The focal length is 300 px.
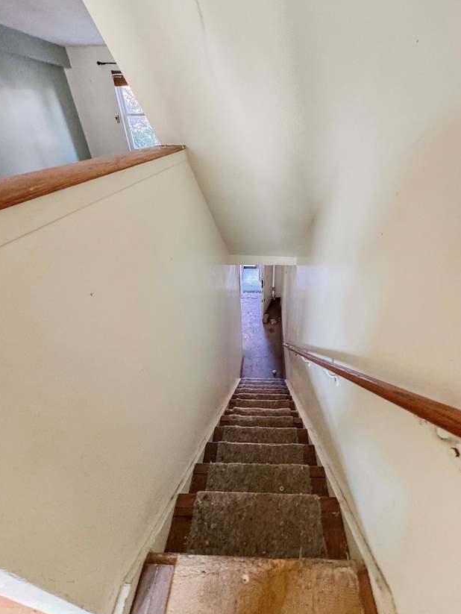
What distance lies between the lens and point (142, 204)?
3.48ft

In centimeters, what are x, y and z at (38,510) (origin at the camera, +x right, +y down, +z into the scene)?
(-38, 40, 59)

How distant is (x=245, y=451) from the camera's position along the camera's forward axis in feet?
6.29

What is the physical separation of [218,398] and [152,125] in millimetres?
2157

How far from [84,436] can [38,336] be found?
1.00 ft

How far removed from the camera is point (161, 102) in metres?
1.33

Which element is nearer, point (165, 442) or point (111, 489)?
point (111, 489)

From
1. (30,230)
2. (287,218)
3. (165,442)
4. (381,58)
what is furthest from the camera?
(287,218)

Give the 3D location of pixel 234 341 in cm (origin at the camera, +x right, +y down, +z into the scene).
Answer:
(6, 48, 417)

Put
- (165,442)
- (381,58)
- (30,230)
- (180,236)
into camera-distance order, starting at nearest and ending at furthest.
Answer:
(30,230)
(381,58)
(165,442)
(180,236)

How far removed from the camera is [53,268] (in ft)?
2.03

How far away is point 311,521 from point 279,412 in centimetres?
167

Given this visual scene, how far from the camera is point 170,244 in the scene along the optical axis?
4.49 ft

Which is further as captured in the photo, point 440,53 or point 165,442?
point 165,442

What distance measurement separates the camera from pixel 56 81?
2.13 meters

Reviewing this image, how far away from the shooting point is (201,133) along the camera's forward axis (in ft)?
4.92

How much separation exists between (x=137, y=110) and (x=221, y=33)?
5.76 ft

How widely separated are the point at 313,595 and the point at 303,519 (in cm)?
30

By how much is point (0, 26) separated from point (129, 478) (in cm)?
239

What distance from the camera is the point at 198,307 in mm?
1973

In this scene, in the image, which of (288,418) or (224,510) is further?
(288,418)

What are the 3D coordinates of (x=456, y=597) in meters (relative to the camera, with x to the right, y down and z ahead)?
(0.47, 0.60, 0.61)

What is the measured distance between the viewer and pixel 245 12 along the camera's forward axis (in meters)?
0.94
